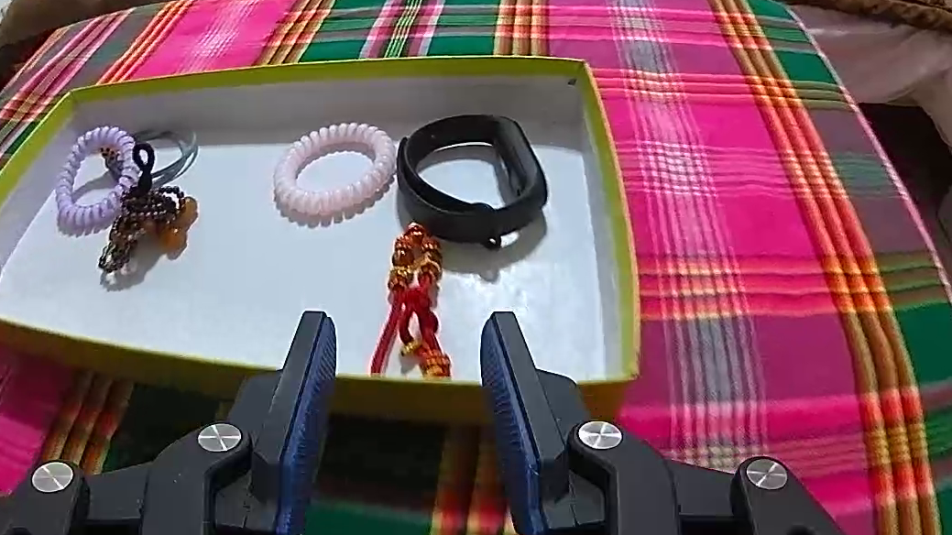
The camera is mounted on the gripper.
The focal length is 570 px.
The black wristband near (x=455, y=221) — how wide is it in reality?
About 0.053 m
